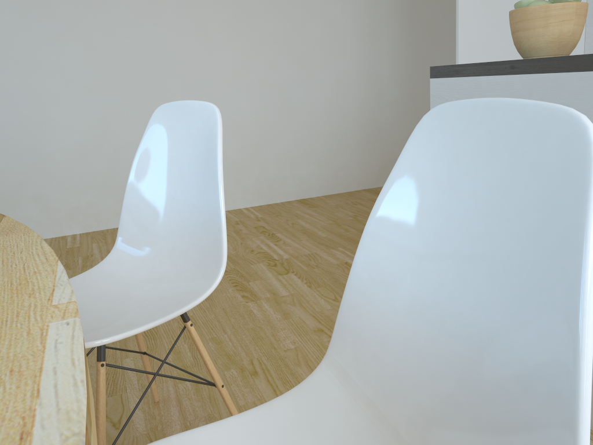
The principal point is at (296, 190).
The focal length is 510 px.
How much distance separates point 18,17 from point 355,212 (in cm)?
250

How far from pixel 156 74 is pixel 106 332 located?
110 inches

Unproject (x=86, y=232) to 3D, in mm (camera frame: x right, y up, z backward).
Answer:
(-1446, -293, -3530)

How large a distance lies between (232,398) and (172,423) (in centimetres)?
19

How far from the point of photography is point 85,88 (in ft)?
11.1

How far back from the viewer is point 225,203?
388cm

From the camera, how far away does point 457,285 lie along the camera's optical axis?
0.59 metres

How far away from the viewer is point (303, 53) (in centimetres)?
391

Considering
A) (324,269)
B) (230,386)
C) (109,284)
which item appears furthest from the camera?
(324,269)

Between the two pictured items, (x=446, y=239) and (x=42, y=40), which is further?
(x=42, y=40)

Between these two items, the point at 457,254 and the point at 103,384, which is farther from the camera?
the point at 103,384

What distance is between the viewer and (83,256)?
3007 millimetres

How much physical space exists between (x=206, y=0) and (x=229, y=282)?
6.89 ft

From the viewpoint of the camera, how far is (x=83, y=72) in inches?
132

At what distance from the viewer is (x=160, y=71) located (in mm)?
3539

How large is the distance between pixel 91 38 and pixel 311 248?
1.99 m

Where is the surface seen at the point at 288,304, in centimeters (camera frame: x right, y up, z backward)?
(-3, -49, -219)

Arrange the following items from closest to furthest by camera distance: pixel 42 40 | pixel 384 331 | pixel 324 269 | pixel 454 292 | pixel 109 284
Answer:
pixel 454 292, pixel 384 331, pixel 109 284, pixel 324 269, pixel 42 40

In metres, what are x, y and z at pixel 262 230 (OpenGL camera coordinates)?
(-0.22, -0.26, -3.30)

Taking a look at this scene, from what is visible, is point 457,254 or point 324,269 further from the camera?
point 324,269

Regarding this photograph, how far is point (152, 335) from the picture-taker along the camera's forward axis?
1.99 m

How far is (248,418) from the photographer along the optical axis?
2.38 feet

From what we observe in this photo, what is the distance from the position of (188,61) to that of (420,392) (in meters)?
3.32
